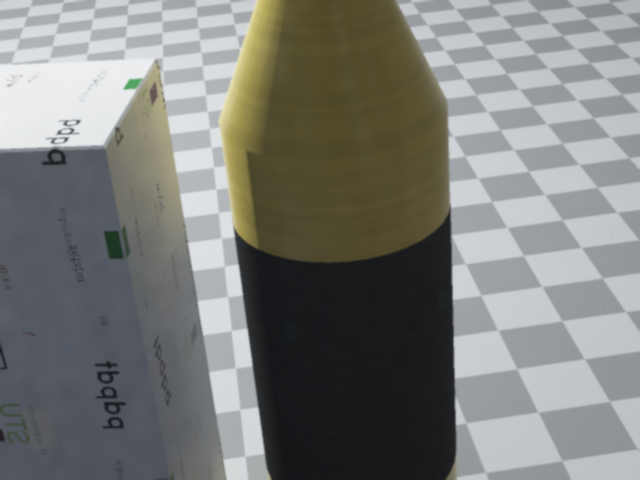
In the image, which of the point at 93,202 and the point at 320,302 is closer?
the point at 93,202

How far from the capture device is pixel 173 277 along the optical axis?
369 mm

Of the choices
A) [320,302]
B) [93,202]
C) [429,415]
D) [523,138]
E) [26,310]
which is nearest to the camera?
[93,202]

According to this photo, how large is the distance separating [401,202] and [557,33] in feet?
2.119

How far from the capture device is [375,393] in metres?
0.374

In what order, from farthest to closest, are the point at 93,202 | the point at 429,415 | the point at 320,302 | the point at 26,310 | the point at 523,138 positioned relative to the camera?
1. the point at 523,138
2. the point at 429,415
3. the point at 320,302
4. the point at 26,310
5. the point at 93,202

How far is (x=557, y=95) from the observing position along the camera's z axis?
82.4cm

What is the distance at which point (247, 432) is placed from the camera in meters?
0.511

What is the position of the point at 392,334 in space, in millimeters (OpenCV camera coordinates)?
(24, 32, 364)

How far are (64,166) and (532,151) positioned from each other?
494 mm

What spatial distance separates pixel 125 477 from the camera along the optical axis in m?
0.359

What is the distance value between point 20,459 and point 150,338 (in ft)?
0.215

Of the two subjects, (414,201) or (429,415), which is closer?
(414,201)

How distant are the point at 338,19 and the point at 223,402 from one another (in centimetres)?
25.9

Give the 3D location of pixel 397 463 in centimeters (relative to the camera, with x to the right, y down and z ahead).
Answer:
(2.8, 8.0, 39.2)

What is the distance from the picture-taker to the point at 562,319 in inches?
22.43

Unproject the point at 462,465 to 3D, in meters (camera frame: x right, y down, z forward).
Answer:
(0.063, 0.099, 0.479)

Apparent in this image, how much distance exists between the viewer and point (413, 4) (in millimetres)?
1040

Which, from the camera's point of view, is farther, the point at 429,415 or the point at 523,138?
the point at 523,138

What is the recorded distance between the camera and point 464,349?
55.4cm

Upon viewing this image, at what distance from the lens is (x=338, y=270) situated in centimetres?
34.8

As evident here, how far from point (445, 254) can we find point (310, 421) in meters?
0.076

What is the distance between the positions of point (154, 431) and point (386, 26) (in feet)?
0.481
